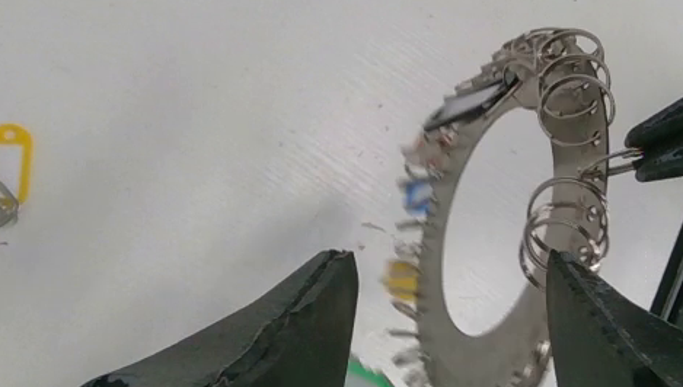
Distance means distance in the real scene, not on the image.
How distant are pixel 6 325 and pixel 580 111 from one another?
0.328 metres

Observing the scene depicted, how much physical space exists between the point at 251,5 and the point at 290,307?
1.206ft

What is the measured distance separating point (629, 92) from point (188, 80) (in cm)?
35.5

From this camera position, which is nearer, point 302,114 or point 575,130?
point 575,130

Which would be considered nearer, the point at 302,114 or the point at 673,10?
the point at 302,114

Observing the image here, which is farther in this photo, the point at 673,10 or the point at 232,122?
the point at 673,10

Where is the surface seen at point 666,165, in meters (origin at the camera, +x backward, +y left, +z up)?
(-0.142, -0.078, 0.007)

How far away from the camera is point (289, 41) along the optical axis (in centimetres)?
44.2

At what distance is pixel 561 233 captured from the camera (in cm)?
17.3

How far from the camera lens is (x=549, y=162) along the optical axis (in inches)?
18.87

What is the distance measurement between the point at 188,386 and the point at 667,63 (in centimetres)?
56.9

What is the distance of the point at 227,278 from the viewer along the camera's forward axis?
1.330 ft

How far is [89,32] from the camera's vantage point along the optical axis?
0.410m

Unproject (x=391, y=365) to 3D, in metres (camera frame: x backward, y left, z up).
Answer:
(-0.420, -0.034, -0.114)

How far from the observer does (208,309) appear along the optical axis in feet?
1.311

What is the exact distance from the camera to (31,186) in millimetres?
388

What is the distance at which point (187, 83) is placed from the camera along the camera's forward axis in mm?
420

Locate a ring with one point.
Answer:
(559, 217)
